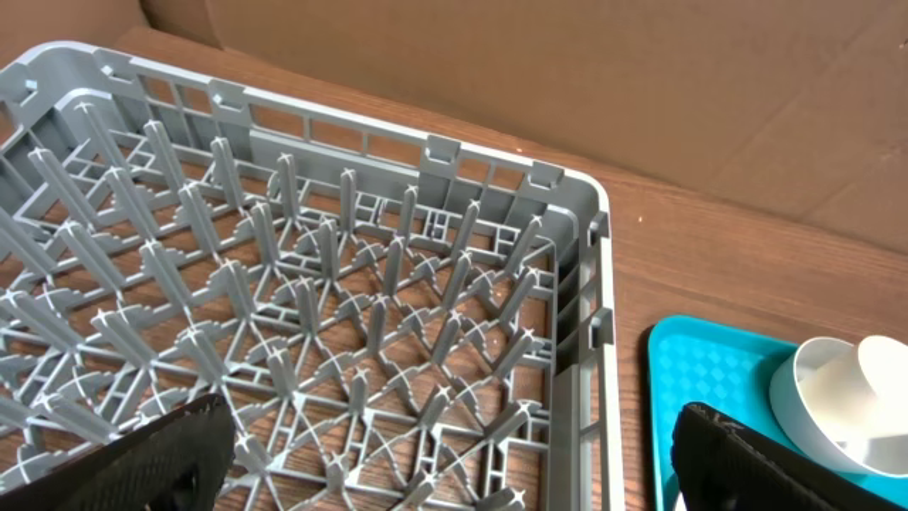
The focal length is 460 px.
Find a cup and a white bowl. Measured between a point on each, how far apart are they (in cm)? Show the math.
Cup: at (853, 391), depth ≈ 37.1 cm
White bowl: at (877, 454), depth ≈ 39.3 cm
Offset across the image ≈ 7.3 cm
Depth offset = 39.3 - 37.1 = 2.2 cm
Total distance = √(offset across the image² + depth offset²) = √(7.3² + 2.2²) = 7.6 cm
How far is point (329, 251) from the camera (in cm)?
37.3
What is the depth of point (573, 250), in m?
0.434
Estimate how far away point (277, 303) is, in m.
0.381
